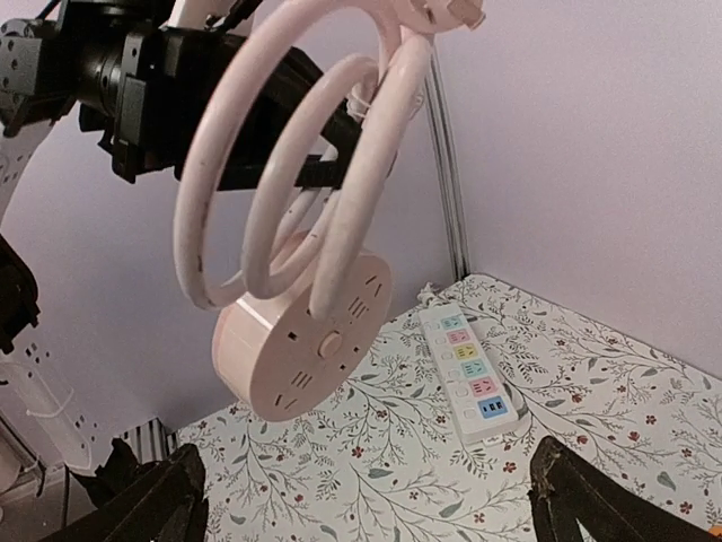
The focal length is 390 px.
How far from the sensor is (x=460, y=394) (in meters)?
0.509

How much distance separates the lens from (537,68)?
504mm

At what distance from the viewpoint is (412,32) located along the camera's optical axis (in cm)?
9.0

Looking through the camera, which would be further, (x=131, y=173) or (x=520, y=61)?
(x=520, y=61)

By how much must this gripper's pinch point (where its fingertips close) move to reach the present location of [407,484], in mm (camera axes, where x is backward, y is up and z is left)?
(-338, -219, -56)

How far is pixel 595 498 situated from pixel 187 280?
0.328 feet

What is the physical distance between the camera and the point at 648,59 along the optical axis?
0.347 m

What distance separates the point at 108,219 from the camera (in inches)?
20.00

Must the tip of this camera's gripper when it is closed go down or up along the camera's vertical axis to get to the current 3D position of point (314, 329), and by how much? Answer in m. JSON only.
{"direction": "up", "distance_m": 0.028}

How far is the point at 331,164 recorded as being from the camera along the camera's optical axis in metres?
0.140

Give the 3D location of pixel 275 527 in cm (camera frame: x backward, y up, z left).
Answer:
(-40.4, -32.7, 11.0)

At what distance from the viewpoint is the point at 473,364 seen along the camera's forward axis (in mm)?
559

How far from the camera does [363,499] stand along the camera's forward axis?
0.425 m

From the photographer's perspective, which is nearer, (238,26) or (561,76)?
(238,26)

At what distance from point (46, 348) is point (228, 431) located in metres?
0.342

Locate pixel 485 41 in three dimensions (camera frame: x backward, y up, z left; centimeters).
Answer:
(-56.2, 39.2, -21.2)

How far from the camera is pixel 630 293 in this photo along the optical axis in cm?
51.7

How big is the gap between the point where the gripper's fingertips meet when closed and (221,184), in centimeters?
11.9

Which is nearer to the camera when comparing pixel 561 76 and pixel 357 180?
pixel 357 180

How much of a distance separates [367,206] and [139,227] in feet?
1.892

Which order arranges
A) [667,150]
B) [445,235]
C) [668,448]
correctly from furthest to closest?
[445,235] > [667,150] > [668,448]

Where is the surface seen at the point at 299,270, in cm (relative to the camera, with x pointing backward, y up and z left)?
(-13.5, -0.1, 2.2)

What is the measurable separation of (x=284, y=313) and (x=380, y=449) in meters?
0.423

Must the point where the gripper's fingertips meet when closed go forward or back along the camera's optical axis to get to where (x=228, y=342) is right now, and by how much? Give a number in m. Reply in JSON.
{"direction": "forward", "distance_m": 0.059}

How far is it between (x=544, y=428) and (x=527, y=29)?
0.588m

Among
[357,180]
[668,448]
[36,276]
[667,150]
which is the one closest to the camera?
[357,180]

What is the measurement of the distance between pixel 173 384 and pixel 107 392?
130mm
